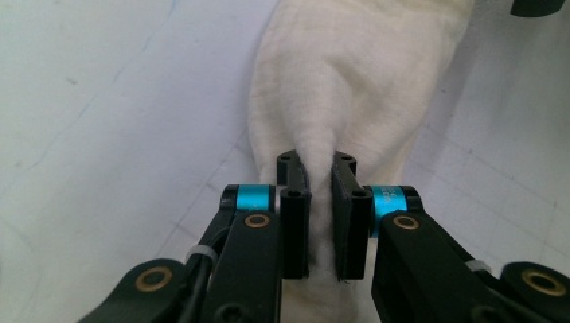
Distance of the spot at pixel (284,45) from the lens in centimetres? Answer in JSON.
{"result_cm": 9.9}
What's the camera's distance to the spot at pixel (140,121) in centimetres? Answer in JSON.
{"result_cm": 12.2}
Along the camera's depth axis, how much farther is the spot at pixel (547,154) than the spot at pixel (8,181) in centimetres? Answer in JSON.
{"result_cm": 4.0}
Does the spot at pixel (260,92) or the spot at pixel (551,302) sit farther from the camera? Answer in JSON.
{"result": "spot at pixel (260,92)"}
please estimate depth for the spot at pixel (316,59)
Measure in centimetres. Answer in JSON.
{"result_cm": 9.4}
